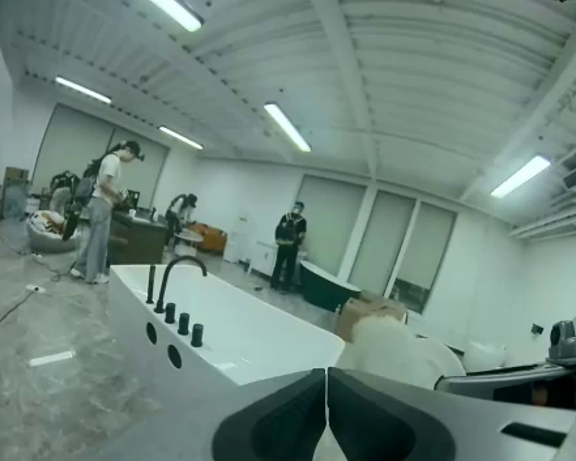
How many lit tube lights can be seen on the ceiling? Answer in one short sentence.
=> There are five lit tube lights on the ceiling.
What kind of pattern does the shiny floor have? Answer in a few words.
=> Grey marble-like veining
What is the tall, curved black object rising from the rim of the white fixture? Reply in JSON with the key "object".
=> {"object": "faucet"}
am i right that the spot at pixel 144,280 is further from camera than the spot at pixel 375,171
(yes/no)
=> no
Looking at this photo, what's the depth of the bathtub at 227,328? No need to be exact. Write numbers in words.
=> one hundred thirty-four centimetres
